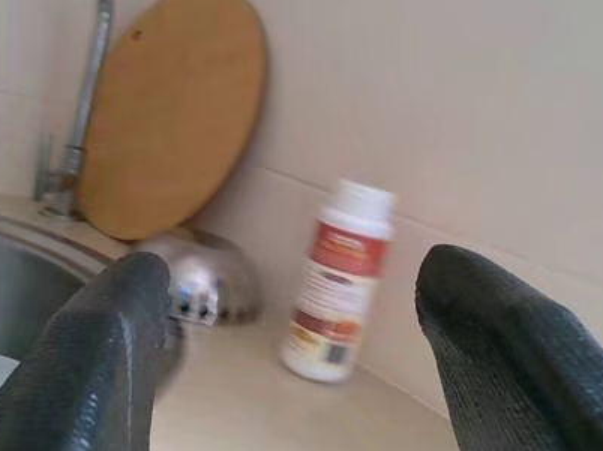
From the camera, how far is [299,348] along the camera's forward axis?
43.2cm

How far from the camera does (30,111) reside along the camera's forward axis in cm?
69.3

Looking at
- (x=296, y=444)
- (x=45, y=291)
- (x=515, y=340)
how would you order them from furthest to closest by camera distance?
1. (x=45, y=291)
2. (x=296, y=444)
3. (x=515, y=340)

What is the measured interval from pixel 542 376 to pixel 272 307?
479 mm

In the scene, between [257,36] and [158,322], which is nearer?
[158,322]

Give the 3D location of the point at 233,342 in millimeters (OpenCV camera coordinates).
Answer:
(-52, 88, 455)

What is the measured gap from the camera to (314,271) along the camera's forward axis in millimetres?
429

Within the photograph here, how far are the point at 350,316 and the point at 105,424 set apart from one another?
1.219ft

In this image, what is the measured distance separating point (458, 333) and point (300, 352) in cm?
35.1

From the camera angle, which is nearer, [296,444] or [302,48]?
[296,444]

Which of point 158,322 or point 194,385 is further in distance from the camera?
point 194,385

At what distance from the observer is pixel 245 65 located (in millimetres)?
595

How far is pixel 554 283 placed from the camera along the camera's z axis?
0.398 m

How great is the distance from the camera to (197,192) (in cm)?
58.1

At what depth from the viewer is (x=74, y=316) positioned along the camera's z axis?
0.071 m

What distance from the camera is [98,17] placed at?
0.630m

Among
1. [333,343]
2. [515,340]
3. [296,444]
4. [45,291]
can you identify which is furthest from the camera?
[45,291]

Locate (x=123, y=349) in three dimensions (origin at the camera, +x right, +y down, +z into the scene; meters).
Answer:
(-0.020, 0.014, 0.068)

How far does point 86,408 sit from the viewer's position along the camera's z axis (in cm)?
5.8

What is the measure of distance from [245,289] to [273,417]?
0.170 metres

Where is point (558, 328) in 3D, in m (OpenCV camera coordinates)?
(0.029, 0.012, 0.073)

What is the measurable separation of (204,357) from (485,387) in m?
0.355

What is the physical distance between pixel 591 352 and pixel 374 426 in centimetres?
33.8
